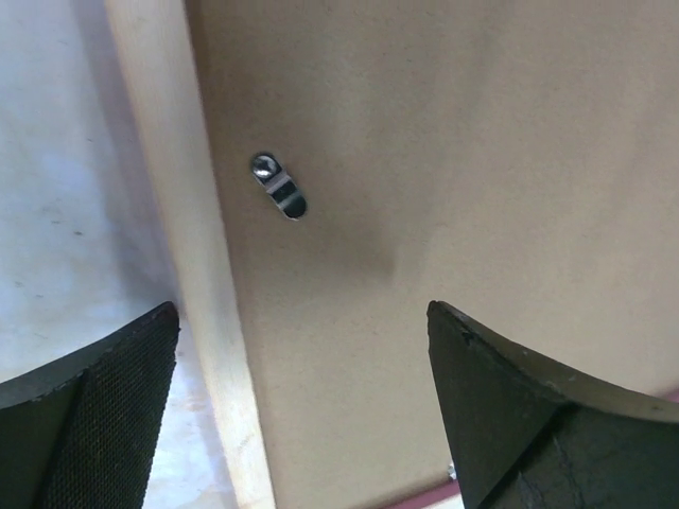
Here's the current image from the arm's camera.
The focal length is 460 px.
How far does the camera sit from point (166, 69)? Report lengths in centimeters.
11.0cm from the camera.
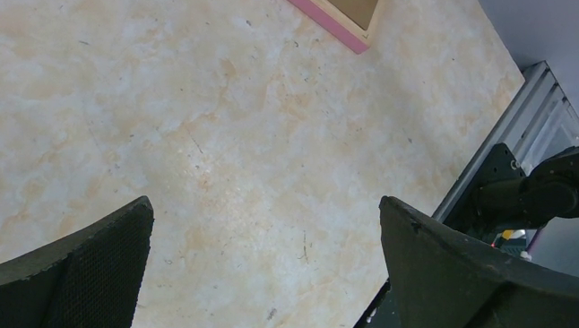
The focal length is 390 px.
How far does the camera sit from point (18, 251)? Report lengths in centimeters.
26.0cm from the camera.
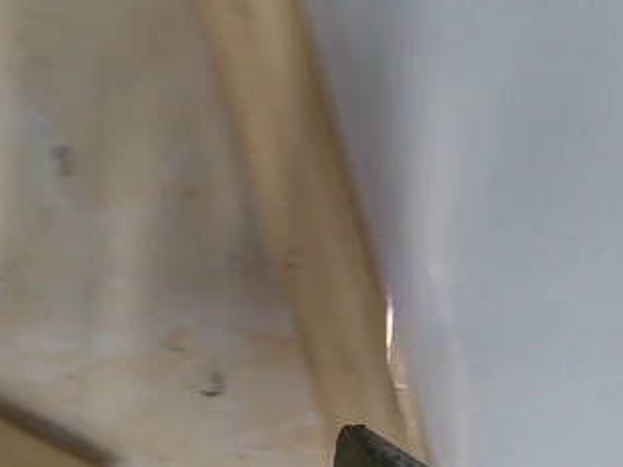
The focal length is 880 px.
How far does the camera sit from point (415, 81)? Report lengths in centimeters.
17.0cm from the camera.
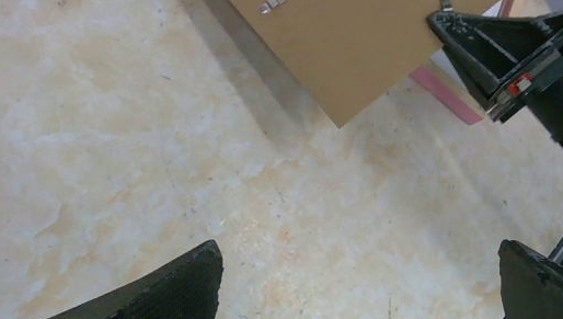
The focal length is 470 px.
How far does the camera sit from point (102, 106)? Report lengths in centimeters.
36.4cm from the camera.
